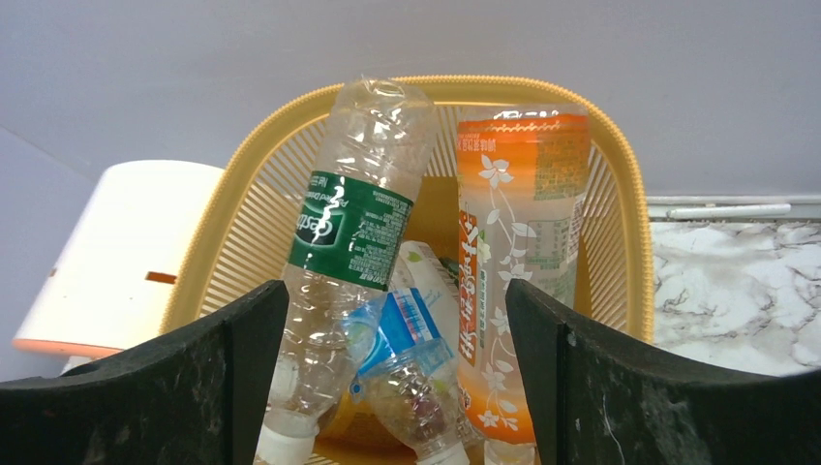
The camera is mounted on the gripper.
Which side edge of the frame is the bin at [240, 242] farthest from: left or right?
right
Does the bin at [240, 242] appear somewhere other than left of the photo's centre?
no
